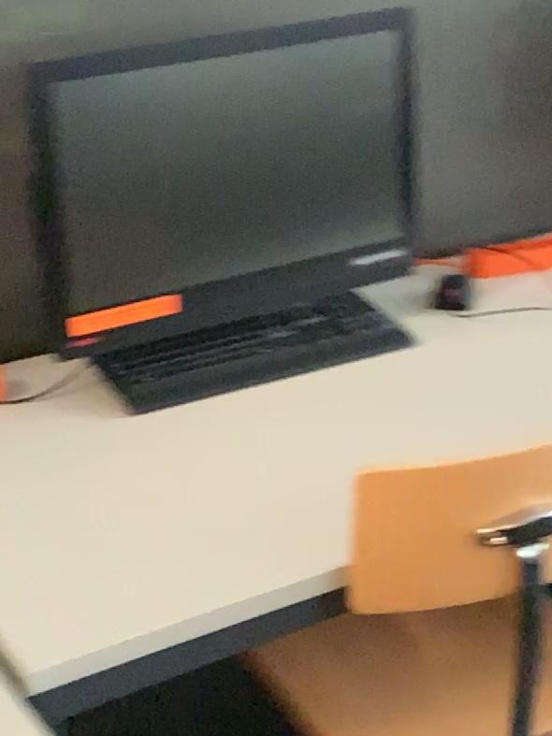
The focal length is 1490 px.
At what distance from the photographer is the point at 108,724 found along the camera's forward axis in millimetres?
2501

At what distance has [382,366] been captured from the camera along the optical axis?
6.79 feet

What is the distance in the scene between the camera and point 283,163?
202 centimetres

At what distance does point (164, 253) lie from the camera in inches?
77.4

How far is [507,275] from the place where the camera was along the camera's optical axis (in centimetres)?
235

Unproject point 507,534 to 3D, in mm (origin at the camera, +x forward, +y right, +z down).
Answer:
(1608, 241, 173)

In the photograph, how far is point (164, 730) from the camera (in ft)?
8.18

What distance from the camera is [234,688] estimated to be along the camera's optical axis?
2.57 m

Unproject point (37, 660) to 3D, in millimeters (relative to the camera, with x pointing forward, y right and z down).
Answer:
(1443, -229, 280)

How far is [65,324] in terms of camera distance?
6.43 ft

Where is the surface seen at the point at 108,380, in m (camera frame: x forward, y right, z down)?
(2.01, -0.23, 0.02)

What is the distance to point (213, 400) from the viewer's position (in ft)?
6.46
